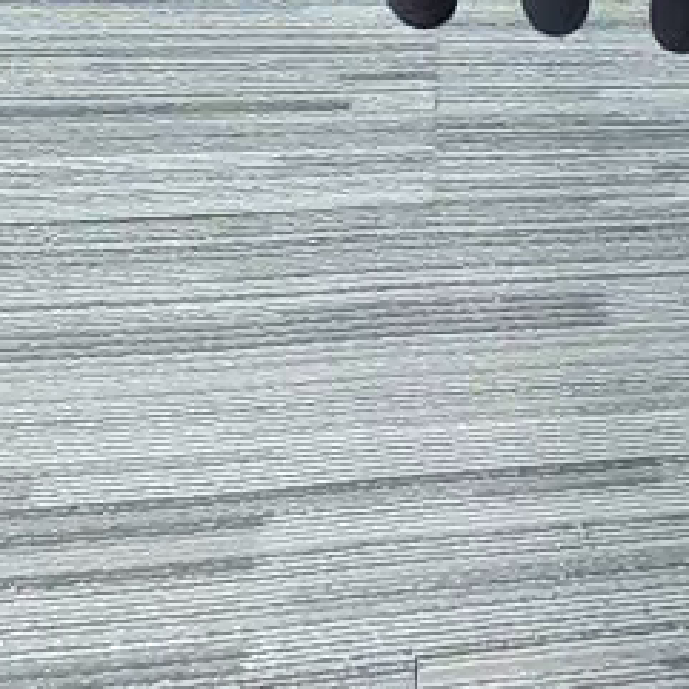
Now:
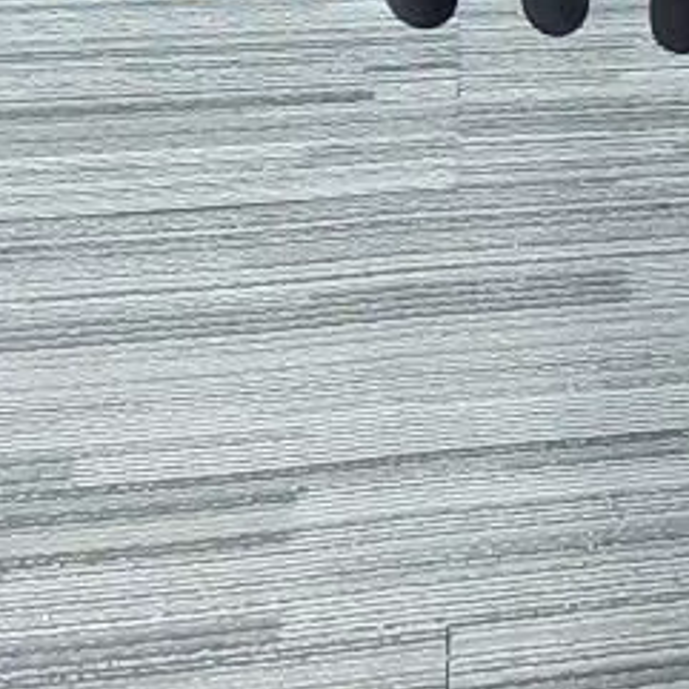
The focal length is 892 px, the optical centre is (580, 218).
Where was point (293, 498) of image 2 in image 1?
[259, 523]
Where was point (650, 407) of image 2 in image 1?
[624, 433]
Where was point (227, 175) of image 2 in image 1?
[196, 184]
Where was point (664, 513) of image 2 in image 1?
[636, 543]
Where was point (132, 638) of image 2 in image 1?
[91, 667]
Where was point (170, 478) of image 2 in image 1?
[132, 500]
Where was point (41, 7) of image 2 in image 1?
[5, 0]
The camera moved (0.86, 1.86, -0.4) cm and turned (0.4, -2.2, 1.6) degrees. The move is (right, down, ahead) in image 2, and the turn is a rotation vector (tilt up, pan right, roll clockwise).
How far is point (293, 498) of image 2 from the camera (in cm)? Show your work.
Same point in image 1: (259, 523)
Lens distortion: small
Corrected for the turn = (259, 523) rotated by (-0.4, 2.2, -1.6) degrees = (305, 534)
Disparity in y = 534 − 498 = 36 px
Pixels from centre = 534 − 218 = 316 px
Depth = (focal length × move down − pixels from centre × move ahead) / disparity = (892 × 1.86 − 316 × (-0.4)) / 36 = (1659.12 − (-126.4)) / 36 = 1785.52 / 36 = 49.6 cm
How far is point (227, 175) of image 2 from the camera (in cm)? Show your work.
Same point in image 1: (196, 184)
Lens distortion: small
Corrected for the turn = (196, 184) rotated by (-0.4, 2.2, -1.6) degrees = (235, 201)
Disparity in y = 201 − 175 = 26 px
Pixels from centre = 201 − 218 = -17 px
Depth = (focal length × move down − pixels from centre × move ahead) / disparity = (892 × 1.86 − (-17) × (-0.4)) / 26 = (1659.12 − 6.8) / 26 = 1652.32 / 26 = 63.6 cm
